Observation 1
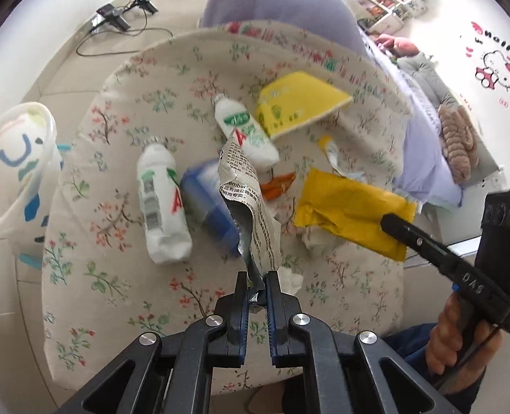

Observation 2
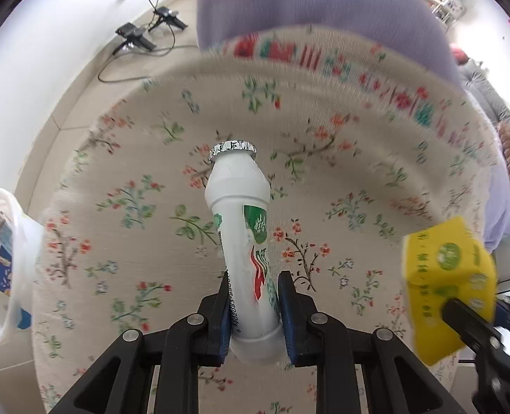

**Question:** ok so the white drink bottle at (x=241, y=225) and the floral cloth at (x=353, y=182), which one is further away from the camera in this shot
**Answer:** the floral cloth

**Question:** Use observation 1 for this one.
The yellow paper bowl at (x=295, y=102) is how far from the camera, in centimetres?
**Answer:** 25.2cm

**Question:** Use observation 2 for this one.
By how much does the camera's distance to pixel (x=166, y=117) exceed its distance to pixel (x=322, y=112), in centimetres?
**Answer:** 3.2cm

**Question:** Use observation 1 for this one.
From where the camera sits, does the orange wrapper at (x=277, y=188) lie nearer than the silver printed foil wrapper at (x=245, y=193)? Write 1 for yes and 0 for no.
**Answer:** 0

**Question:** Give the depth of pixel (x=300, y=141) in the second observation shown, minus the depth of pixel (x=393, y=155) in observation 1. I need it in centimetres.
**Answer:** -23.8cm

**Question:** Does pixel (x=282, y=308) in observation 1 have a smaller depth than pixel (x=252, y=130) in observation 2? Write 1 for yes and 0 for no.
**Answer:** 1

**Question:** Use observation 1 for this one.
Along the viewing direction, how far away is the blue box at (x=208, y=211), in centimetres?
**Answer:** 18.9cm

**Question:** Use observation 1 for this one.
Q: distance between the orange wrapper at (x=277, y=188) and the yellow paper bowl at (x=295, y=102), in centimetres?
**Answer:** 11.4cm

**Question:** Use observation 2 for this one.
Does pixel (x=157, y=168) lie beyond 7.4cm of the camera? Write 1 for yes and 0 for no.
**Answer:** 1

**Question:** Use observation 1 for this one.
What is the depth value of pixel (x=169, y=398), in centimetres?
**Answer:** 3.8cm

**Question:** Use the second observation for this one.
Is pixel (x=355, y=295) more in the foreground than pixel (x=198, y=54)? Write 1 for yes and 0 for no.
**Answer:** 0

